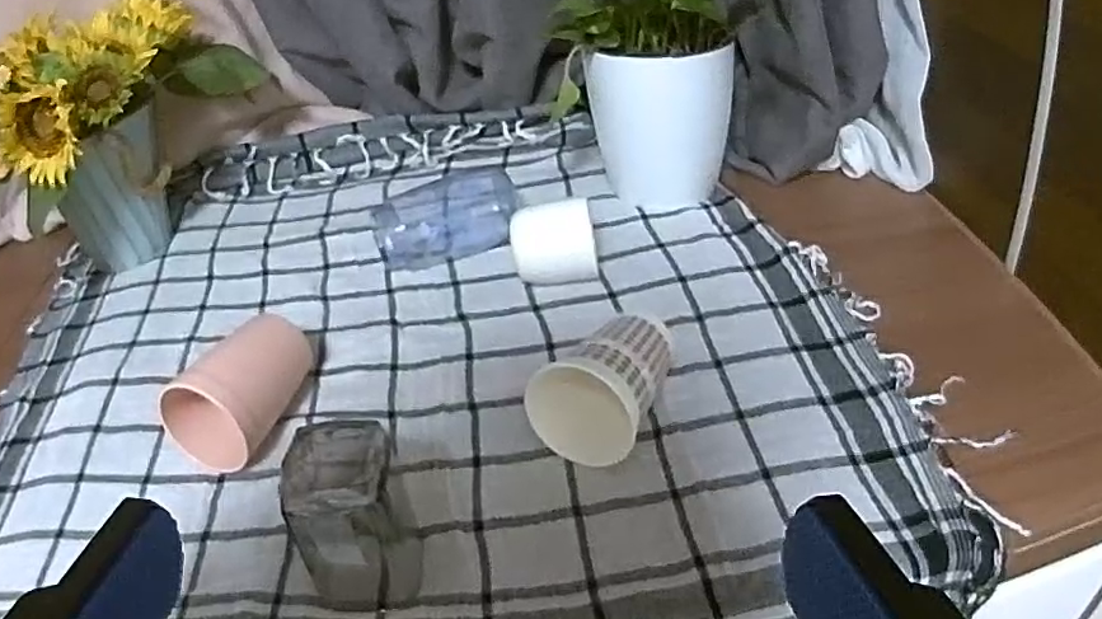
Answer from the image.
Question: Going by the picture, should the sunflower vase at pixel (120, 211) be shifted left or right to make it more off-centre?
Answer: Left.

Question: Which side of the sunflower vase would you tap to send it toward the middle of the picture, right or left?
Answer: Left.

